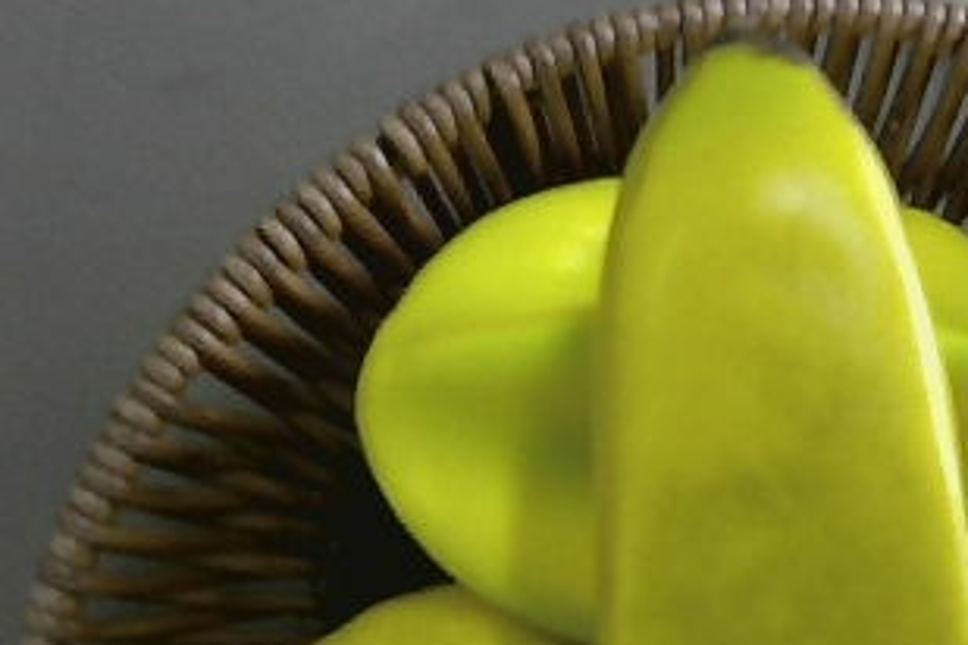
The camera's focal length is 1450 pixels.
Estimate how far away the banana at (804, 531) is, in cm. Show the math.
Actual size ≈ 3.4 cm
Edge pixels: (602, 536), (962, 528)
Apparent size = √((962 - 602)² + (536 - 528)²) = 360 px
Depth = focal length · actual size / apparent size = 1450 · 3.4 / 360 = 13.7 cm
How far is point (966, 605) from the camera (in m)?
0.134
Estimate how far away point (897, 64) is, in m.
0.213
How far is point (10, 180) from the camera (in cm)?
23.1
